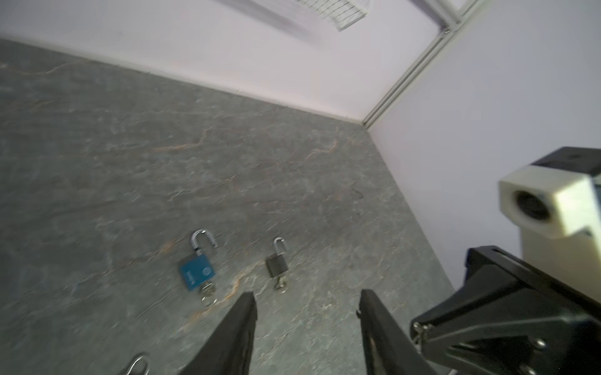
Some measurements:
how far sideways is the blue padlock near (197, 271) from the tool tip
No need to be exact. Roughly 0.15 m to the left.
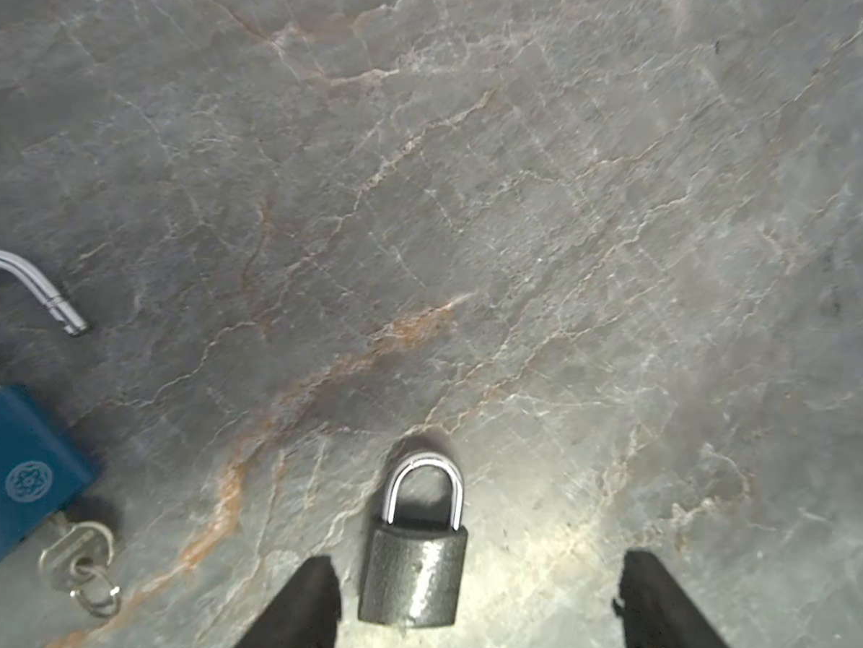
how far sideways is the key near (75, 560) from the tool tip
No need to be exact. Roughly 0.11 m to the left.
